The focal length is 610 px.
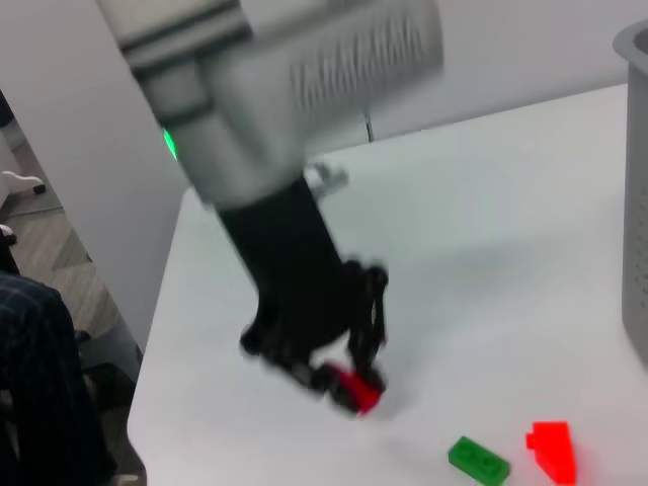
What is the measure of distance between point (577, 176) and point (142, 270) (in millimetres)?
588

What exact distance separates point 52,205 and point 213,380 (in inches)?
100.00

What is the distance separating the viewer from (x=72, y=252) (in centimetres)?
231.2

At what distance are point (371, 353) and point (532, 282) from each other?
0.568 ft

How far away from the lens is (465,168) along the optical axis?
2.106 ft

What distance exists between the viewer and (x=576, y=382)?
1.258 feet

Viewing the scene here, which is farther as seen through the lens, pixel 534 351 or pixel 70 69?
pixel 70 69

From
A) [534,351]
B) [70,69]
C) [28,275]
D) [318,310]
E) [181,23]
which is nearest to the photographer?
[181,23]

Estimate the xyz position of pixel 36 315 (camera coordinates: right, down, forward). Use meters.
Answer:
(-0.552, 0.130, 1.167)

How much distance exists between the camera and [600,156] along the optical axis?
605 millimetres

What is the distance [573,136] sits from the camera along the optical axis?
651 mm

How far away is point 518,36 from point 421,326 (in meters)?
0.432

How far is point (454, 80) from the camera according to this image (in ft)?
2.433

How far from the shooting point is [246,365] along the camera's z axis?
0.461 m

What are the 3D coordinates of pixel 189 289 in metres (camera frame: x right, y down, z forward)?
(-0.129, 0.039, 0.563)

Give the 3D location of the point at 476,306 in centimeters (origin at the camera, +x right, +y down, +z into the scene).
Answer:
(11.0, 4.5, 46.0)

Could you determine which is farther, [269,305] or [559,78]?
[559,78]

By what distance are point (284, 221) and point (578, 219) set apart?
0.319m

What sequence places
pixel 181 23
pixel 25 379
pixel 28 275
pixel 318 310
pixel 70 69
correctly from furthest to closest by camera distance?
pixel 28 275
pixel 25 379
pixel 70 69
pixel 318 310
pixel 181 23

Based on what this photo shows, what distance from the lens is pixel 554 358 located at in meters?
0.403

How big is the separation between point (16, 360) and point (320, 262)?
1.042m

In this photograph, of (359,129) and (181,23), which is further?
(359,129)

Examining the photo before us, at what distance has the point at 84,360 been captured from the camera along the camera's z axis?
154.8 centimetres
